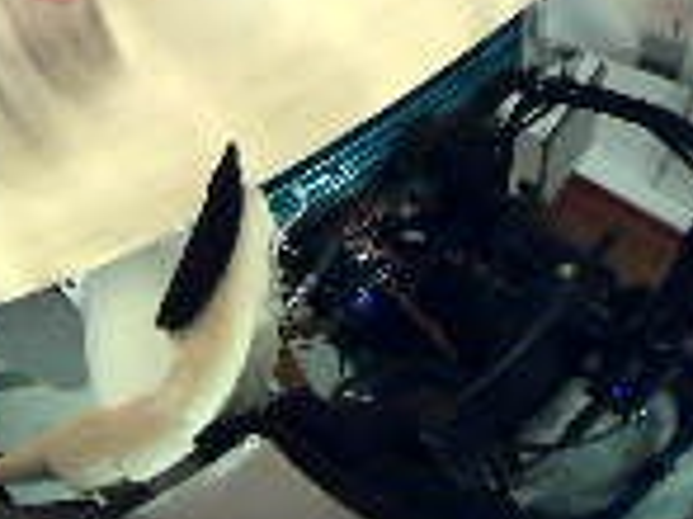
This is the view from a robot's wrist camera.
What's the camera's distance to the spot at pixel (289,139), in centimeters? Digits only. 17.9
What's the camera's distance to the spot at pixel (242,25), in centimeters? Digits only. 11.9
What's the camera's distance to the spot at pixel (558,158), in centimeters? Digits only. 111.5
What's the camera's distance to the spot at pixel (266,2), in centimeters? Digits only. 11.5
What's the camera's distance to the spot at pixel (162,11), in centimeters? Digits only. 9.8
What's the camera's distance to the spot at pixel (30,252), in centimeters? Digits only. 15.9
